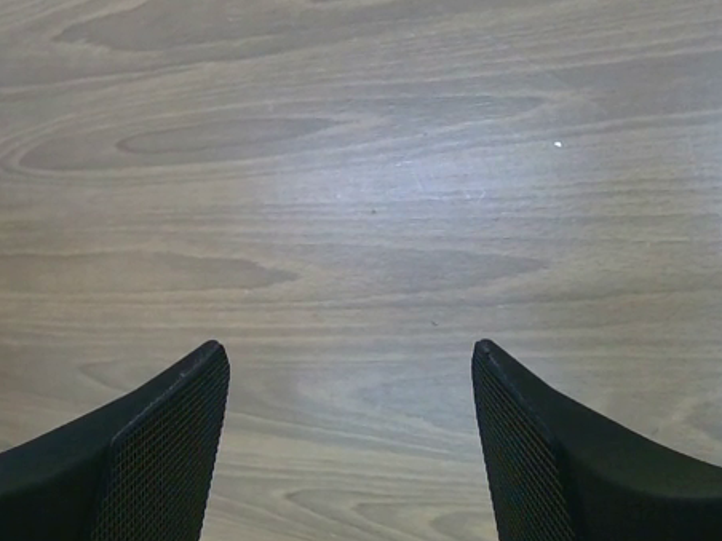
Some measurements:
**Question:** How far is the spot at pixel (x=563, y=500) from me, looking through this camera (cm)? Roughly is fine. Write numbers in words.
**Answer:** eight centimetres

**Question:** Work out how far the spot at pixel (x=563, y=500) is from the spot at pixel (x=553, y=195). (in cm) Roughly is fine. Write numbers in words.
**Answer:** twenty-two centimetres

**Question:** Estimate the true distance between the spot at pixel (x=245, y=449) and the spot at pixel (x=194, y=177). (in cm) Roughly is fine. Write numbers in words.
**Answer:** sixteen centimetres

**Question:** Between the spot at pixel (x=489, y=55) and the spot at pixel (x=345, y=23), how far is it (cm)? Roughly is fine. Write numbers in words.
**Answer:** eight centimetres

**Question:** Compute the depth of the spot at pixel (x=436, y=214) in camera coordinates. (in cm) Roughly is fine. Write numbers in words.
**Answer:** thirty-one centimetres

